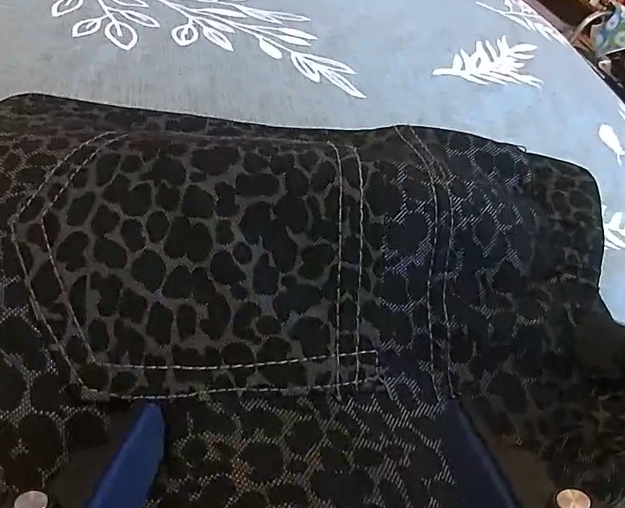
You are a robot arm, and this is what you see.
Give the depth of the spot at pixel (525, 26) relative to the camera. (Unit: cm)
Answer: 70.2
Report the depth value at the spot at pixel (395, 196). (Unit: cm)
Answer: 16.9
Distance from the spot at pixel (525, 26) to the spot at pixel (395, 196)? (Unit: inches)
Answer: 28.9
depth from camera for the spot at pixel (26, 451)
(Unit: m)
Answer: 0.090
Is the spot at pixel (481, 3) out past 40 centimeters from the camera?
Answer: yep
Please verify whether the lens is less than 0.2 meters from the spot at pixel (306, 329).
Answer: yep
